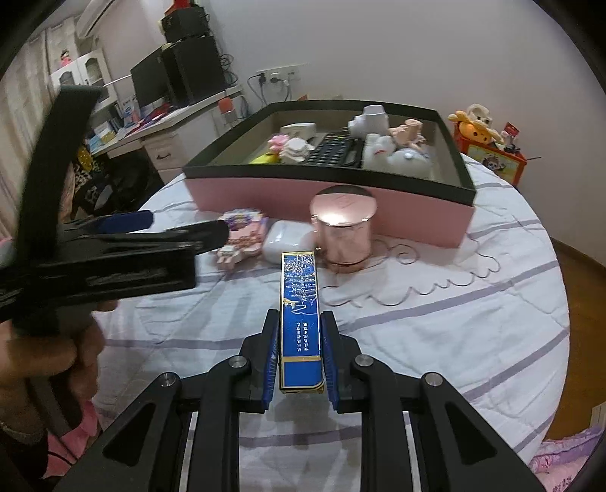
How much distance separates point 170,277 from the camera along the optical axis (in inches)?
3.66

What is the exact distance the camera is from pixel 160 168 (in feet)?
3.34

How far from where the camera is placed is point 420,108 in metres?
0.26

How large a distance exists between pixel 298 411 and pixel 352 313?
73 millimetres

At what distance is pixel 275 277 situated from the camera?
0.600 feet

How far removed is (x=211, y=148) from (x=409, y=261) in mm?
255

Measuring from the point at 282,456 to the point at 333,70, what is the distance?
1.26 m

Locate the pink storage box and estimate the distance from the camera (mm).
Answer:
(417, 216), 164 mm

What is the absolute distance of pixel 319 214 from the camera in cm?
15.2

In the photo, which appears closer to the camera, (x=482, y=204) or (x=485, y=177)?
(x=482, y=204)

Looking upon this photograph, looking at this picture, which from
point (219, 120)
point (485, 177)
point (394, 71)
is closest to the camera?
point (485, 177)

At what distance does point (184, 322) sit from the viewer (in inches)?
6.53

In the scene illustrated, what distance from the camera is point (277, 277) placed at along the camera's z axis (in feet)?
0.60

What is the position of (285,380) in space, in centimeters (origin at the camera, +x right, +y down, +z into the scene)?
(-0.6, 5.1, 9.0)

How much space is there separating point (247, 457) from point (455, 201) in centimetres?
22.0

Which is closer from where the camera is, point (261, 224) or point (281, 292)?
point (281, 292)

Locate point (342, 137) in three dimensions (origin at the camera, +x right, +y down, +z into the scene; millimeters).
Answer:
(62, -172, 293)

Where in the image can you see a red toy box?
(492, 155)

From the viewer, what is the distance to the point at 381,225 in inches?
7.29
